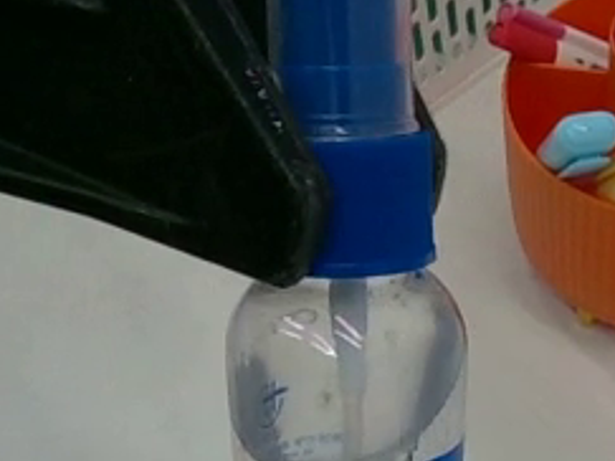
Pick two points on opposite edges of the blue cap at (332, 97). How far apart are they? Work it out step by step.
Physical span: about 1.5 cm
Edge pixels: (290, 102), (410, 88)
Span in the image = sqrt((410 - 290)^2 + (102 - 88)^2) = 121 px
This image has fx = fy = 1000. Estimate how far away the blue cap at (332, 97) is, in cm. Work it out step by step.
Depth = focal length * physical span / span in the image = 1000 * 1.5 / 121 = 12.4 cm
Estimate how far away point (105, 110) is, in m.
0.121
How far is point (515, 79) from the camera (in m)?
0.417
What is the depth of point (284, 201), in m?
0.116
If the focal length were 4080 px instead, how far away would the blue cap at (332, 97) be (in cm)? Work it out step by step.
Depth = focal length * physical span / span in the image = 4080 * 1.5 / 121 = 50.6 cm
